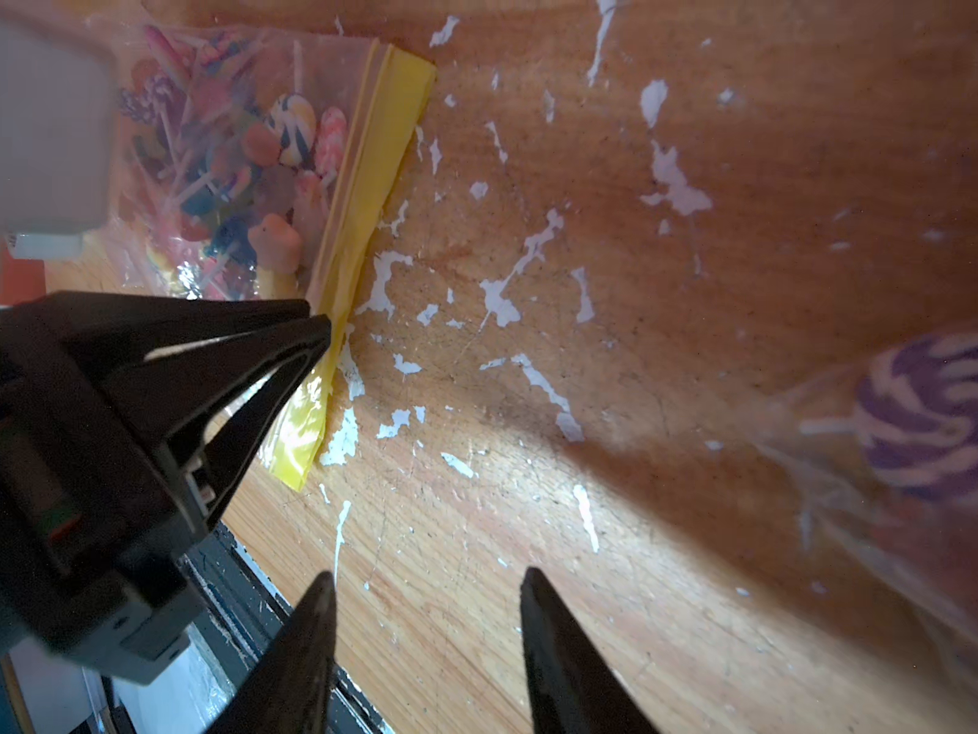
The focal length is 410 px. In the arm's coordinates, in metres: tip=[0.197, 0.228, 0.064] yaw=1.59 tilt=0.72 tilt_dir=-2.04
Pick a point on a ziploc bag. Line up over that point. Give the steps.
Ziploc bag: at (897, 439)
Spot straight below the gripper: (531, 502)
Offset right in the picture ≈ 0.075 m
Offset up in the picture ≈ 0.041 m
Picture right, in the arm's axes = (cos(yaw), sin(yaw)) = (cos(1.59), sin(1.59)) = (-0.019, 1.000)
Picture up, in the arm's axes = (-sin(yaw), cos(yaw)) = (-1.000, -0.019)
Move = offset right * picture right + offset up * picture up = 0.075 * (-0.019, 1.000) + 0.041 * (-1.000, -0.019) = (-0.042, 0.074) m
Goal = tip + move = (0.197, 0.228) + (-0.042, 0.074) = (0.155, 0.302) m
Length of the move = sqrt((-0.042)^2 + 0.074^2) = 0.085 m
Already lined up (within 0.02 m)? 0.085 >= 0.02, so no
